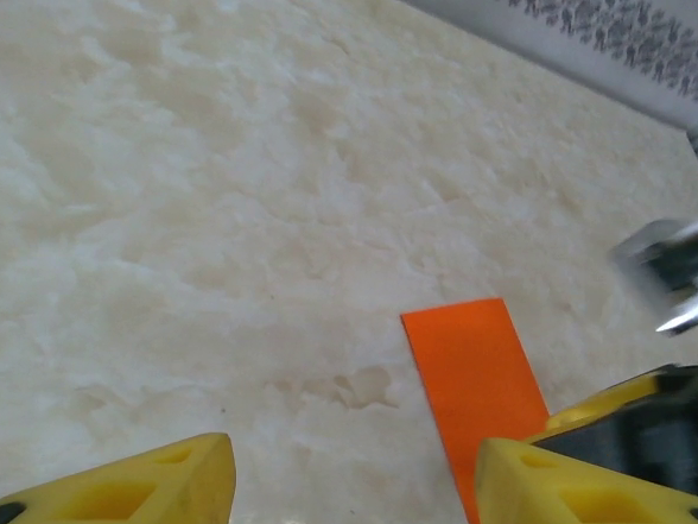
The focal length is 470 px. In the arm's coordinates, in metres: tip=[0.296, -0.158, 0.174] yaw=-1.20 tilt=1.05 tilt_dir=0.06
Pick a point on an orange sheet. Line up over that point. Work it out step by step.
Orange sheet: at (482, 391)
Where the gripper would land: (194, 511)
Gap right in the picture ≈ 0.181 m
Gap up in the picture ≈ 0.083 m
Picture right, in the arm's axes = (cos(yaw), sin(yaw)) = (cos(-1.20), sin(-1.20)) = (0.362, -0.932)
Picture up, in the arm's axes = (-sin(yaw), cos(yaw)) = (0.932, 0.362)
Move = gap right · picture right + gap up · picture up = 0.181 · (0.362, -0.932) + 0.083 · (0.932, 0.362) = (0.143, -0.139) m
New position = tip + move = (0.296, -0.158) + (0.143, -0.139) = (0.439, -0.297) m
Distance to move = √(0.143² + (-0.139)²) = 0.199 m
Lined up to begin with (within 0.02 m)? 0.199 ≥ 0.02, so no
